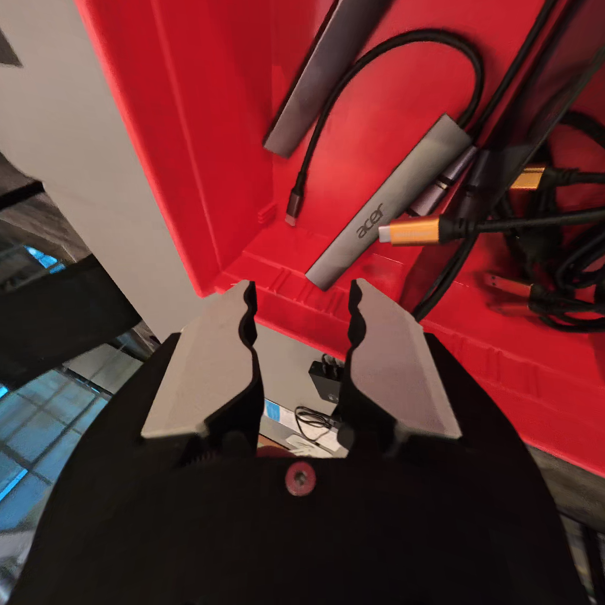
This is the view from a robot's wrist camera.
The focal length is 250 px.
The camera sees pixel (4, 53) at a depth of 23.9 cm.
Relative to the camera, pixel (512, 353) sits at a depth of 17.3 cm.
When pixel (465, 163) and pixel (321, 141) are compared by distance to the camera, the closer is pixel (465, 163).
